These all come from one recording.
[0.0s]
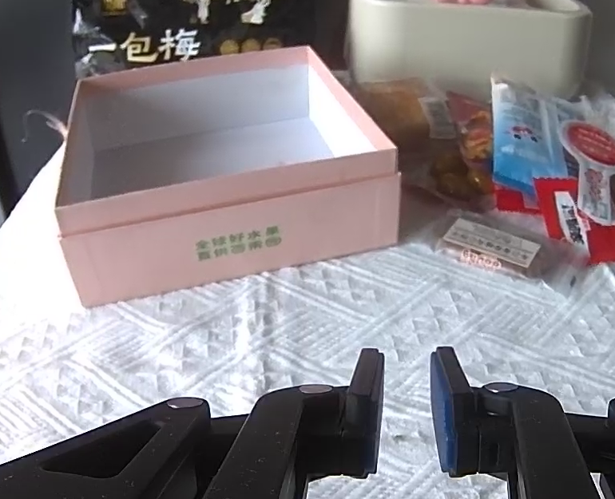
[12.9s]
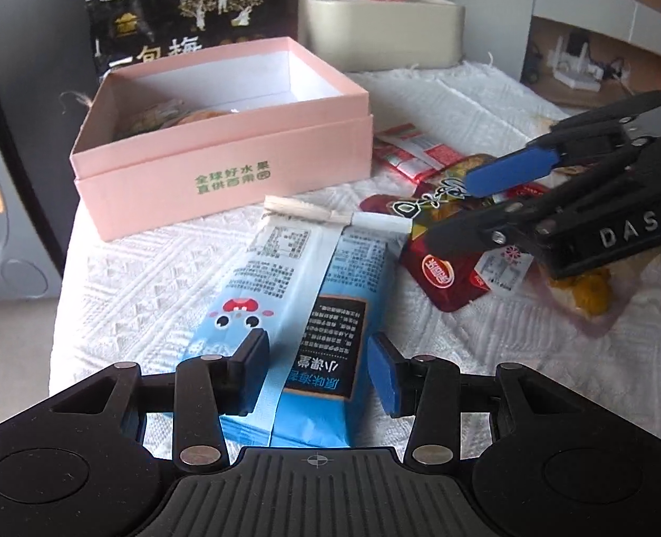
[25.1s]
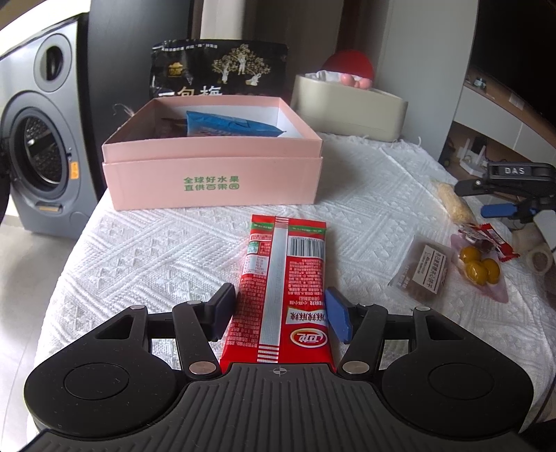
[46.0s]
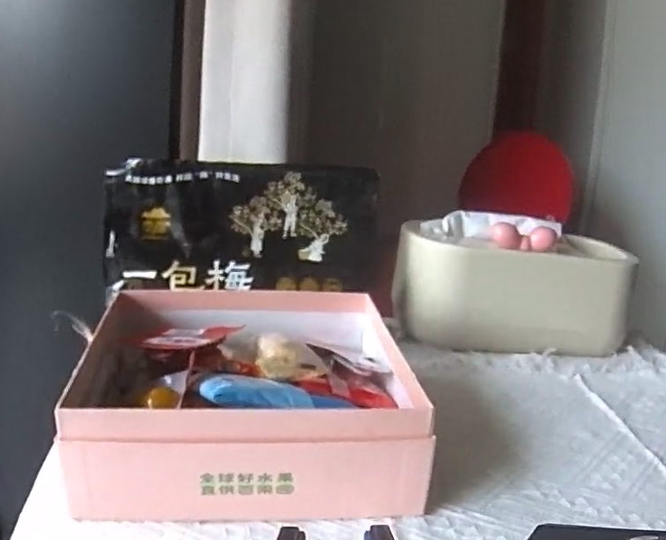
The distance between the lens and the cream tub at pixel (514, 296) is 58.0 centimetres.
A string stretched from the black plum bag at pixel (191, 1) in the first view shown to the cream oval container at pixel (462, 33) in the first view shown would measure 25.2 centimetres.
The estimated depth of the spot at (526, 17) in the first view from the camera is 49.1 centimetres.
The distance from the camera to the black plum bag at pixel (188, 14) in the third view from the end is 36.4 centimetres.
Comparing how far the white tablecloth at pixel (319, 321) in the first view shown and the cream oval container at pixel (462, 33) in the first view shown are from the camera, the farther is the cream oval container.
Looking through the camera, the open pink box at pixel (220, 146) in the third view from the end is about 22.5 centimetres away.
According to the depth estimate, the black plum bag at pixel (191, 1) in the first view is 51.3 centimetres from the camera.
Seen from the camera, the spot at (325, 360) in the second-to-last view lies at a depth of 12.1 centimetres.
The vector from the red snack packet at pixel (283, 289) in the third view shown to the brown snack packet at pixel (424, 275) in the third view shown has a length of 12.8 centimetres.
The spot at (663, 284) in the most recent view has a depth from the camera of 117.4 centimetres.
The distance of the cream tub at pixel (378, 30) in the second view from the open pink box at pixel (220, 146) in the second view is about 33.9 centimetres.
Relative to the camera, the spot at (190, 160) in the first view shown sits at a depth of 46.2 centimetres.
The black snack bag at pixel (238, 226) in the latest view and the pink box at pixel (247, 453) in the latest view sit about 27.5 centimetres from each other.
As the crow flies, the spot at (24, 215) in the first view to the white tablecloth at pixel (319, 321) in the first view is 24.8 centimetres.
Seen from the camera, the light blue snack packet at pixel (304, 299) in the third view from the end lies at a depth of 18.7 centimetres.
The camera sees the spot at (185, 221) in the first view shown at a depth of 33.1 centimetres.
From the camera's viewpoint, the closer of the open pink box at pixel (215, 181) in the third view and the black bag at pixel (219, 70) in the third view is the open pink box.
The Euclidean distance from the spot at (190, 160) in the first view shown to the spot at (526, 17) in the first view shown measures 32.4 centimetres.
